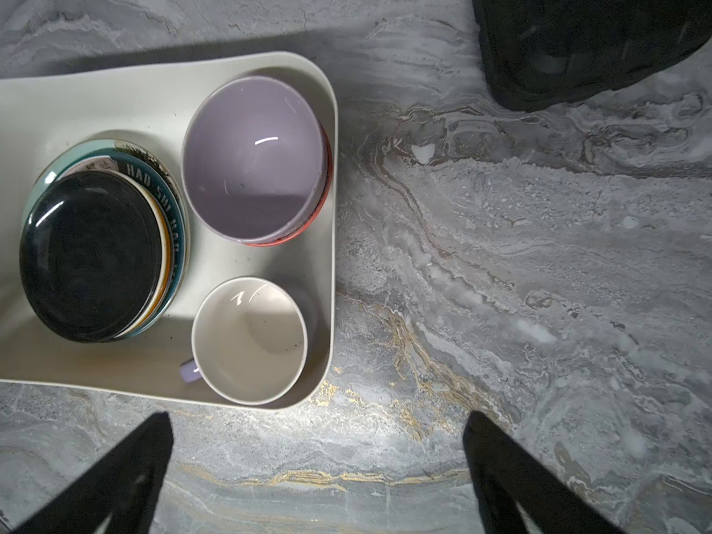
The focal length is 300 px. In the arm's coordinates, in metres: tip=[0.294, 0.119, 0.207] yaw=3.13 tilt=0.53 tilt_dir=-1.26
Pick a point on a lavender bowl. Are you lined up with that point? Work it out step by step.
Lavender bowl: pixel (253, 165)
Spot straight below the gripper: (352, 322)
Error right in the image ≈ -0.079 m
Error up in the image ≈ 0.131 m
Image right, in the arm's axes = (cos(yaw), sin(yaw)) = (cos(3.13), sin(3.13)) = (-1.000, 0.012)
Image up, in the arm's axes = (-sin(yaw), cos(yaw)) = (-0.012, -1.000)
Move = error right × image right + error up × image up = -0.079 × (-1.000, 0.012) + 0.131 × (-0.012, -1.000) = (0.077, -0.132) m
New position = tip + move = (0.294, 0.119) + (0.077, -0.132) = (0.371, -0.013) m
Length of the move = √(0.077² + (-0.132)²) = 0.153 m
Lined up (within 0.02 m)? 0.153 ≥ 0.02, so no
